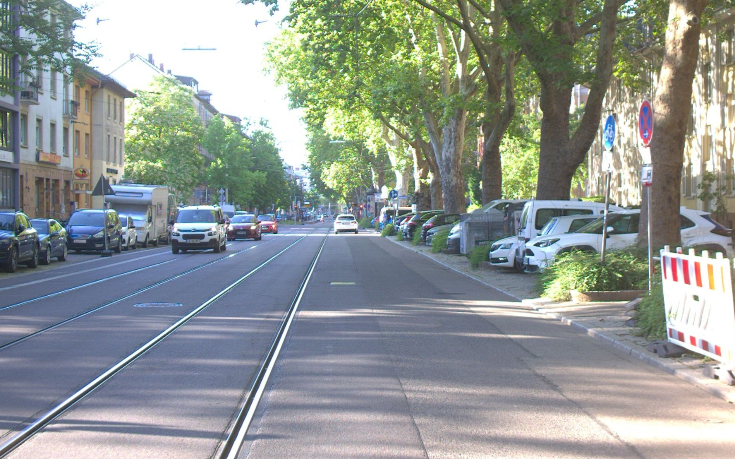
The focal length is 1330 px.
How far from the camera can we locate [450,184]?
7528 centimetres

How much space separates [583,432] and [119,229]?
40240mm

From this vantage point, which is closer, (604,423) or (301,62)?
(604,423)

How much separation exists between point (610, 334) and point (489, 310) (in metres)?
4.59

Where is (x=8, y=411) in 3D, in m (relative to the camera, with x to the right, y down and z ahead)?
(-2.71, 1.37, 10.02)

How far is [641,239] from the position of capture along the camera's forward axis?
85.0ft

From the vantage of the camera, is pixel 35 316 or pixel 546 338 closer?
pixel 546 338

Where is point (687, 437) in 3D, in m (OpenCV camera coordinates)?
(2.25, 1.46, 9.34)

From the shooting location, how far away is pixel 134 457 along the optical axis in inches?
320

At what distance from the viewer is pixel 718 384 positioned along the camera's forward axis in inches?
473

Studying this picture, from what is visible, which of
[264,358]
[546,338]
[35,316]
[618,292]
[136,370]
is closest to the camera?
[136,370]

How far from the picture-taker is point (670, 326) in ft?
48.2

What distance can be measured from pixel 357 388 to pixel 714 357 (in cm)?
376

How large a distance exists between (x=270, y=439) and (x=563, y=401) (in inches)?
125

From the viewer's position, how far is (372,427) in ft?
30.3

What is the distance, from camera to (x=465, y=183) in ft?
205

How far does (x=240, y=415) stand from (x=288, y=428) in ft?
2.93

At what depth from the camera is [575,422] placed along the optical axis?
32.7 ft

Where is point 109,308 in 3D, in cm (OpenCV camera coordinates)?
(-409, 124, 2102)

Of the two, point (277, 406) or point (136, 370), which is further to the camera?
point (136, 370)

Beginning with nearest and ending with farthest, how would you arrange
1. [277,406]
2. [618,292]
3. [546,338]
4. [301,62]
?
[277,406] < [546,338] < [618,292] < [301,62]

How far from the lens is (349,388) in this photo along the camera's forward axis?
1154cm

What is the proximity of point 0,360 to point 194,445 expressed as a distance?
5593 mm
